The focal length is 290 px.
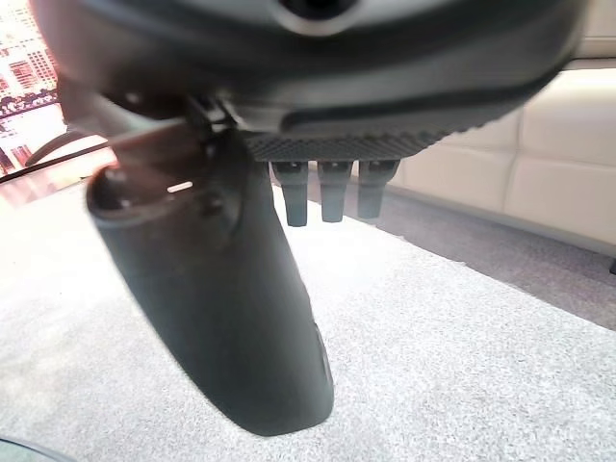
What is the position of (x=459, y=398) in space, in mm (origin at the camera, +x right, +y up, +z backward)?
(216, -223, -410)

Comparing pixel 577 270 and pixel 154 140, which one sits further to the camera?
pixel 577 270

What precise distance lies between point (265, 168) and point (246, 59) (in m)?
0.025

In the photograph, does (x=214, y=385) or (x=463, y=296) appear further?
(x=463, y=296)

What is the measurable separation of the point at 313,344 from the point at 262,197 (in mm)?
44

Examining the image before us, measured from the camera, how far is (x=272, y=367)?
0.071 m

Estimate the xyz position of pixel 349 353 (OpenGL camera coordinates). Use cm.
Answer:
(7.7, -20.0, -51.4)

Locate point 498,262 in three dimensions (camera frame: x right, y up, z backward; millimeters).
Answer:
(399, -45, -605)

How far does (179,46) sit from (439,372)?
51.7 cm

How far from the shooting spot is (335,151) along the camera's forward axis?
0.231 feet

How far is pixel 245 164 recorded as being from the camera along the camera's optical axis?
0.061 meters

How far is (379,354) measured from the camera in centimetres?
49.8

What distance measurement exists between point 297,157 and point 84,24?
45 mm

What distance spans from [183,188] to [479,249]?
72.2 cm

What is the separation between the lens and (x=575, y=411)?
14.14 inches

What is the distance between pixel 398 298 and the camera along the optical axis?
0.588 metres

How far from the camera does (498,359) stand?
0.441 meters

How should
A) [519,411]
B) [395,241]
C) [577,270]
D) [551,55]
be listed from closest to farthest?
[551,55] → [519,411] → [577,270] → [395,241]

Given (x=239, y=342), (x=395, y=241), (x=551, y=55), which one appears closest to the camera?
(x=551, y=55)

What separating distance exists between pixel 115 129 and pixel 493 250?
0.735m

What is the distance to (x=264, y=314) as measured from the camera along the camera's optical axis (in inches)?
2.63

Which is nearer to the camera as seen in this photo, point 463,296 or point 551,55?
point 551,55

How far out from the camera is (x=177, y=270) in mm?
57
